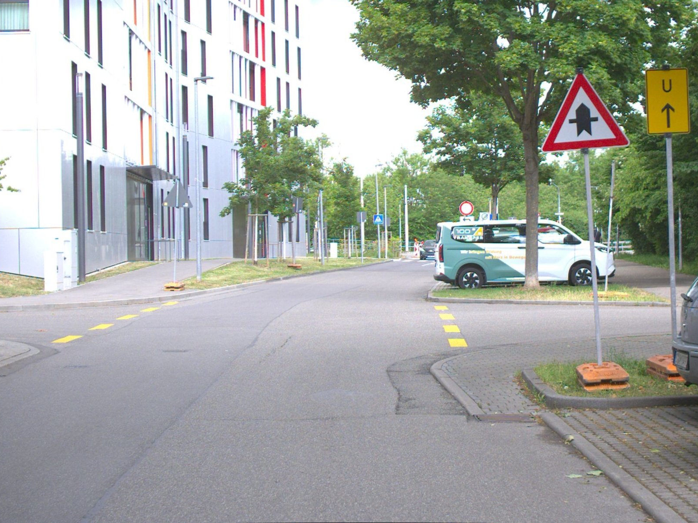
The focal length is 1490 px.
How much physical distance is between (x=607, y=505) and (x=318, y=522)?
1735 millimetres

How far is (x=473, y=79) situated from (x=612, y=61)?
5.20m

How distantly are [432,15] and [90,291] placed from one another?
11974mm

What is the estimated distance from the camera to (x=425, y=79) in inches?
1405

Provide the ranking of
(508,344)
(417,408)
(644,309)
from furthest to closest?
1. (644,309)
2. (508,344)
3. (417,408)

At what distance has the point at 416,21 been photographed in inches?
1361

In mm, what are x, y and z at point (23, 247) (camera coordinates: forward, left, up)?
(43086, 9363, 391)

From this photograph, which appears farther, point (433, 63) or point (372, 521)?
point (433, 63)

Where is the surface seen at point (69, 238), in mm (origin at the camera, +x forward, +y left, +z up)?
(40267, 7524, 616)

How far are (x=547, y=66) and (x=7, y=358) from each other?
672 inches

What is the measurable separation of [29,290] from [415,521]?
1199 inches

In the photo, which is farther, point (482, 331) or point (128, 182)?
point (128, 182)

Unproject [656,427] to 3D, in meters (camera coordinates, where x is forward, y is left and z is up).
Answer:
(11.82, -2.43, -1.31)

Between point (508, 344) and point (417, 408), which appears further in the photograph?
point (508, 344)

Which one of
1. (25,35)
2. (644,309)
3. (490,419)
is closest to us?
(490,419)

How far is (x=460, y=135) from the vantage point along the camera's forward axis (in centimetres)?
6356

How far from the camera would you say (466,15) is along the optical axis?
3360 cm

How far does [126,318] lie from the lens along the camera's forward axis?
93.9ft

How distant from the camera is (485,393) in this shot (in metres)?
14.7

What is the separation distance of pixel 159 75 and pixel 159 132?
247 centimetres

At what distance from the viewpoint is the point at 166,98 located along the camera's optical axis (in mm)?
65287

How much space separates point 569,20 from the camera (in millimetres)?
36892

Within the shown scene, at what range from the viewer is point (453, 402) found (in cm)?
1419
